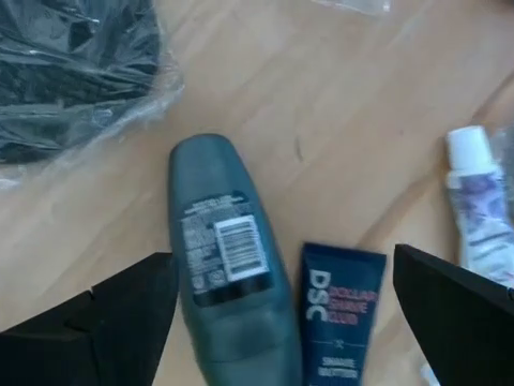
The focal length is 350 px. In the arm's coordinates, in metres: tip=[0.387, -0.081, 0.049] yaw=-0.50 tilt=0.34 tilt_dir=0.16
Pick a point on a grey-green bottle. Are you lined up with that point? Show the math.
Grey-green bottle: pixel (223, 267)
Where the gripper would land: (261, 237)
Error right in the picture ≈ -0.015 m
Error up in the picture ≈ -0.010 m
Picture right, in the arm's axes = (cos(yaw), sin(yaw)) = (cos(-0.50), sin(-0.50)) = (0.878, -0.479)
Picture up, in the arm's axes = (-sin(yaw), cos(yaw)) = (0.479, 0.878)
Move = error right × picture right + error up × picture up = -0.015 × (0.878, -0.479) + (-0.010) × (0.479, 0.878) = (-0.018, -0.002) m
Goal = tip + move = (0.387, -0.081) + (-0.018, -0.002) = (0.369, -0.083) m
Distance to move = √((-0.018)² + (-0.002)²) = 0.018 m
Lined up (within 0.02 m)? 0.018 < 0.02, so yes
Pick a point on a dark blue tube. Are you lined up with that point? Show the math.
Dark blue tube: pixel (342, 315)
Where the gripper would land: (261, 237)
Error right in the picture ≈ 0.046 m
Error up in the picture ≈ -0.047 m
Picture right, in the arm's axes = (cos(yaw), sin(yaw)) = (cos(-0.50), sin(-0.50)) = (0.878, -0.479)
Picture up, in the arm's axes = (-sin(yaw), cos(yaw)) = (0.479, 0.878)
Move = error right × picture right + error up × picture up = 0.046 × (0.878, -0.479) + (-0.047) × (0.479, 0.878) = (0.018, -0.063) m
Goal = tip + move = (0.387, -0.081) + (0.018, -0.063) = (0.405, -0.144) m
Distance to move = √(0.018² + (-0.063)²) = 0.066 m
Lined up (within 0.02 m)? 0.066 ≥ 0.02, so no
